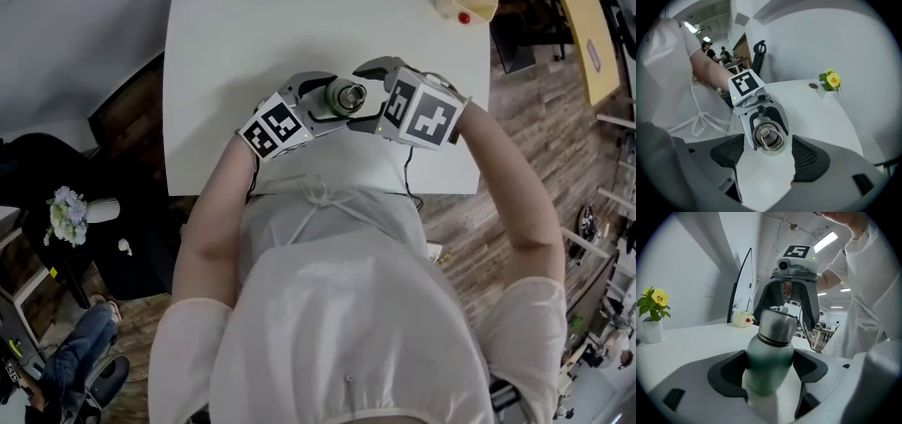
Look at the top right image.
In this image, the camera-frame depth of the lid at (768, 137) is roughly 9 centimetres.
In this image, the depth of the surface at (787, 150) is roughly 18 centimetres.
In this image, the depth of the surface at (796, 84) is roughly 40 centimetres.
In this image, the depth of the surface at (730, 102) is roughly 65 centimetres.
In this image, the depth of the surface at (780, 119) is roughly 17 centimetres.
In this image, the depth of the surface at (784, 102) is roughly 32 centimetres.
